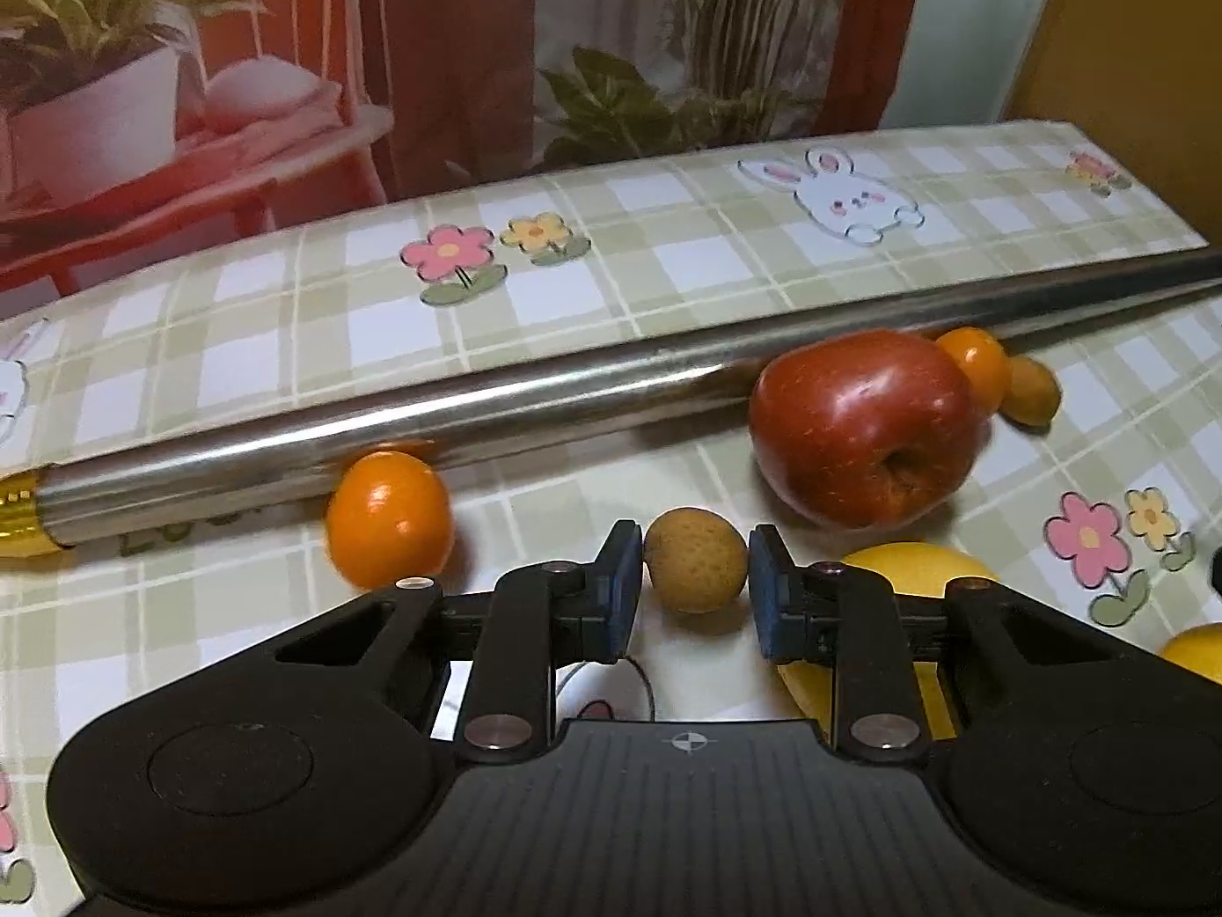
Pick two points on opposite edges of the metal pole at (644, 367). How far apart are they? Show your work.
Physical size: about 2.5 cm
Edge pixels: (639, 339), (656, 421)
Size in the image = sqrt((656 - 639)^2 + (421 - 339)^2) = 84 px
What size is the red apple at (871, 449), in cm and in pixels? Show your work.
Physical size: about 5.2 cm
Edge pixels: (844, 337), (891, 527)
Size in the image = sqrt((891 - 844)^2 + (527 - 337)^2) = 196 px
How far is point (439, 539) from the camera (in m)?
0.153
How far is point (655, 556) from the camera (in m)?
0.147
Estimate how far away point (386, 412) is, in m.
0.169
